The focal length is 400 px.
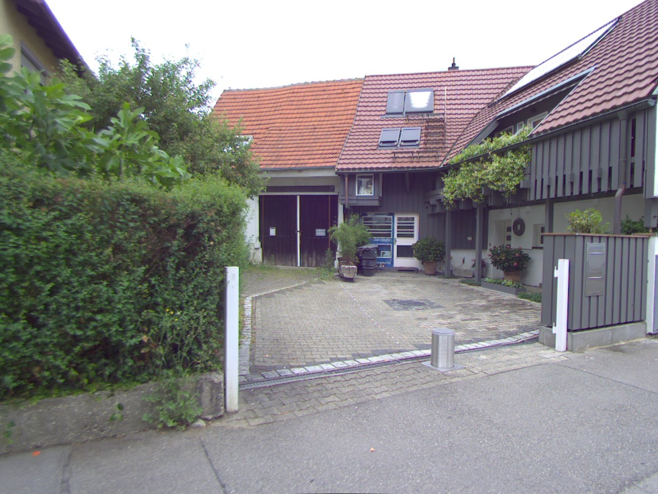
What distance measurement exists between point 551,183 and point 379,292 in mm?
4630

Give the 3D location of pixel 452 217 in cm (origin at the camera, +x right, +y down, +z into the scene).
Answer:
(462, -104, 1489)

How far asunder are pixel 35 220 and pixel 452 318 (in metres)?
6.52

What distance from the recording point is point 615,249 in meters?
6.10

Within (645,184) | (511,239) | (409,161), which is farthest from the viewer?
(409,161)

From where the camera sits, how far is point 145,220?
2976 mm

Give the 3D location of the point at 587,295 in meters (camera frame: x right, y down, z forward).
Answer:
(3.83, 0.69, 5.85)

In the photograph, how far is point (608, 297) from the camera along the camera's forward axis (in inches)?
238

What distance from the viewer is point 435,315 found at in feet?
25.2

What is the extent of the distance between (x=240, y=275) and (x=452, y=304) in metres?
6.01

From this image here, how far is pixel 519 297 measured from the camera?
9.00 meters

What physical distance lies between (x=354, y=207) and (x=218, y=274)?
12704 millimetres

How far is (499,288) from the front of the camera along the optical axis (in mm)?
10383

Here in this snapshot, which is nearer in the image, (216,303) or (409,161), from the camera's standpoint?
(216,303)

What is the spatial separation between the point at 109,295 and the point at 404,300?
7.22 metres

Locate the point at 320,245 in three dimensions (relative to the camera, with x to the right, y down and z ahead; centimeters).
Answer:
(-35, -4, 1633)

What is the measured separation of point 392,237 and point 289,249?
422 centimetres

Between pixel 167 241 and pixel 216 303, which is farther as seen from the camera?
pixel 216 303

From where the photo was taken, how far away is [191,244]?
10.6 ft

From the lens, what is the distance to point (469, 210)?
14.7m

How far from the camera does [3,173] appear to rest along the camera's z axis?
2580 mm

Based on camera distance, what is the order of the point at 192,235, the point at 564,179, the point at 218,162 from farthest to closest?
the point at 218,162 > the point at 564,179 > the point at 192,235

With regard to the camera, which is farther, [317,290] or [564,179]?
[317,290]
